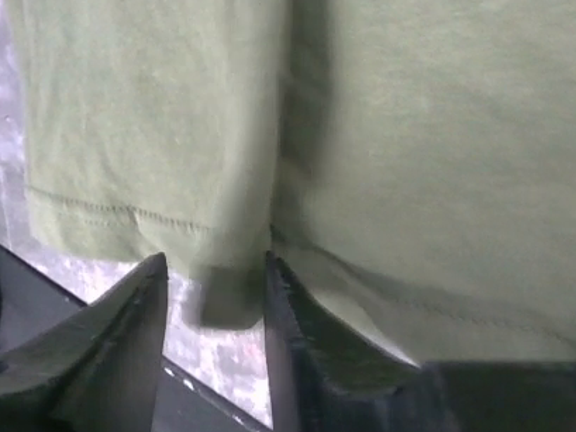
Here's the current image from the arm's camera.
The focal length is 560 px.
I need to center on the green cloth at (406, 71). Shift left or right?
right
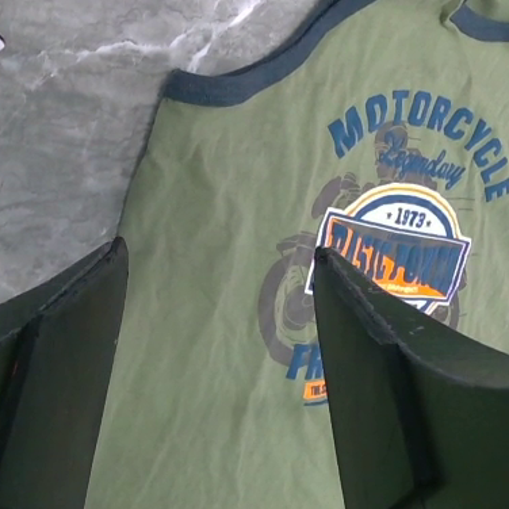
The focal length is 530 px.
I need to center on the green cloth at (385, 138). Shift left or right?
right
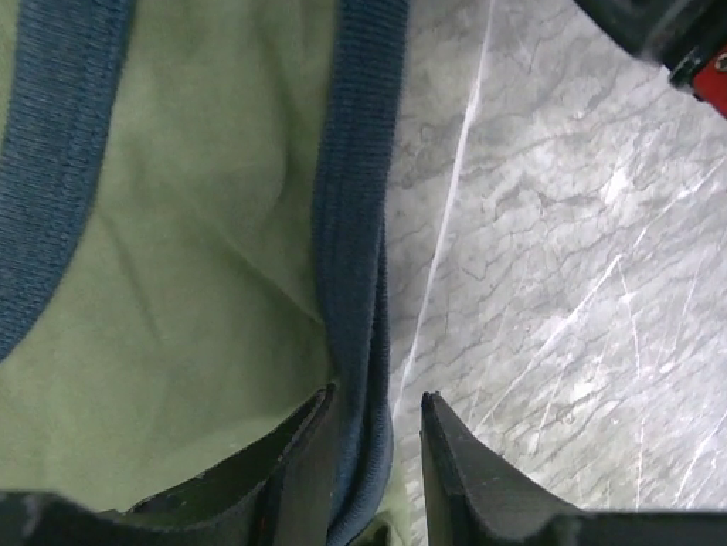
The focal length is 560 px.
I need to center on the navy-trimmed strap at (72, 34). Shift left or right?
left
